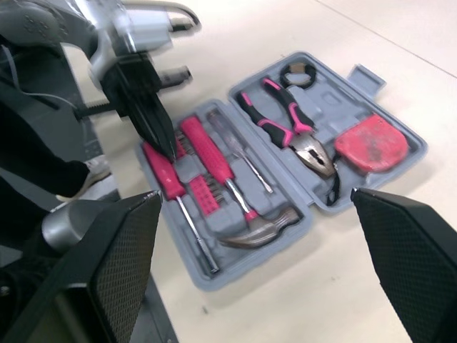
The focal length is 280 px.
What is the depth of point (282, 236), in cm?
24.0
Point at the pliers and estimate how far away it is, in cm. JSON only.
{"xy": [308, 151], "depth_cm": 28.0}
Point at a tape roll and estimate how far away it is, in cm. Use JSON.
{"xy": [298, 74], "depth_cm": 34.9}
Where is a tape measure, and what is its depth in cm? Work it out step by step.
Pixel: (371, 143)
Edge pixels: (350, 128), (397, 163)
Span in pixels = sqrt((397 - 350)^2 + (163 - 128)^2) = 59 px
Physical span ≈ 5.5 cm
Distance = focal length * physical span / span in pixels = 280 * 5.5 / 59 = 26.1 cm
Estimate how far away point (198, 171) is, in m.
0.29
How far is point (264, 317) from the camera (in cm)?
22.4
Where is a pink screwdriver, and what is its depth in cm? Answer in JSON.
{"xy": [168, 179], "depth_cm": 29.4}
